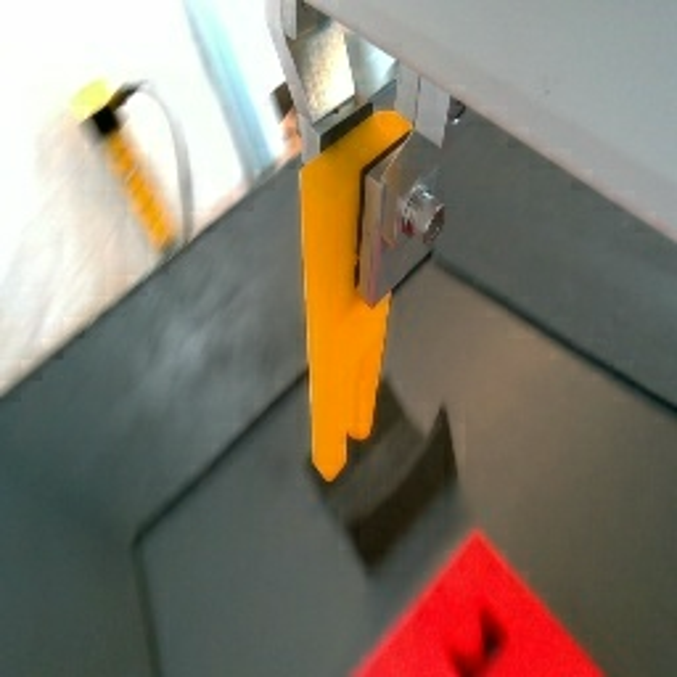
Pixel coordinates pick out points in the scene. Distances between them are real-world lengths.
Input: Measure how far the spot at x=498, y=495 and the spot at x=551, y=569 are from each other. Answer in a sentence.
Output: The vector from the spot at x=498, y=495 to the spot at x=551, y=569 has a length of 6.4 cm.
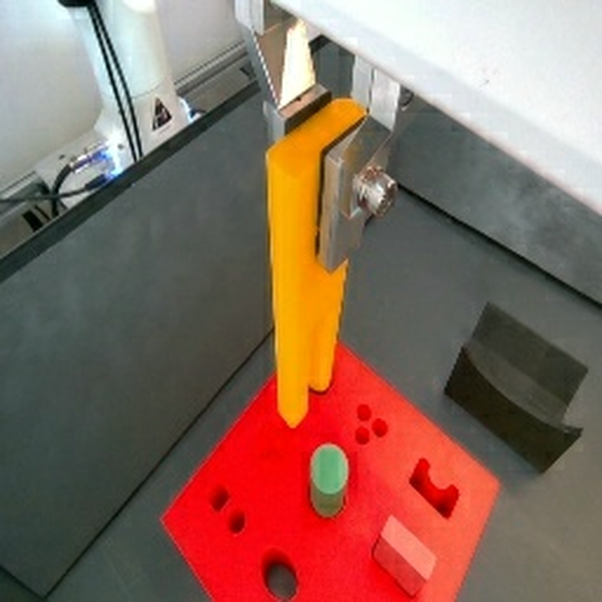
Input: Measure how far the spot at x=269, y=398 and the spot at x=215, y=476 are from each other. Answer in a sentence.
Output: The vector from the spot at x=269, y=398 to the spot at x=215, y=476 has a length of 8.2 cm.
